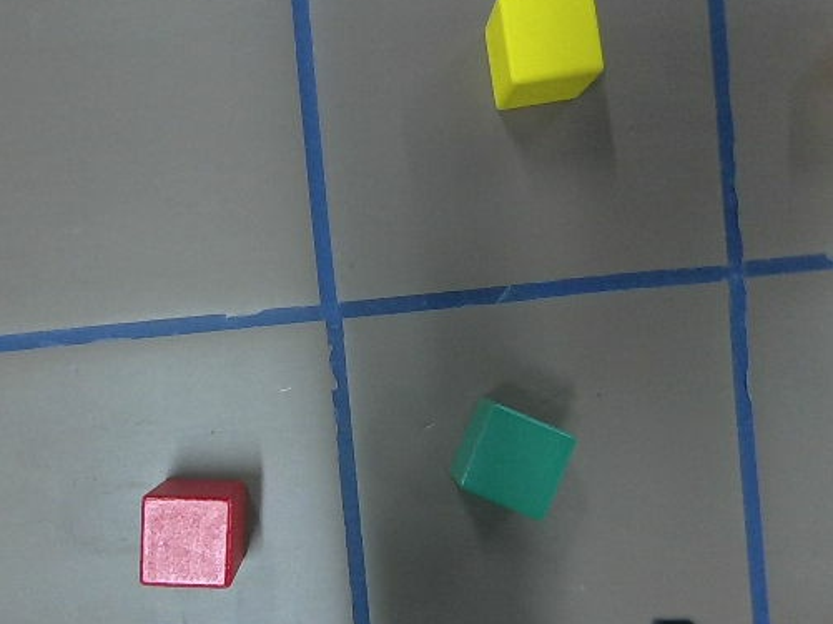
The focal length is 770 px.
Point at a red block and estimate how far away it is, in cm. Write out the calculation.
Pixel: (195, 520)
Edge pixels: (142, 532), (245, 532)
Apparent span = 245 - 142 = 103 px
Actual span: about 5.7 cm
Distance = focal length * actual span / apparent span = 770 * 5.7 / 103 = 42.6 cm
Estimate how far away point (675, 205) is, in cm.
45.5
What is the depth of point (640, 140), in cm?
45.4
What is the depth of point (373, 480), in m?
0.460
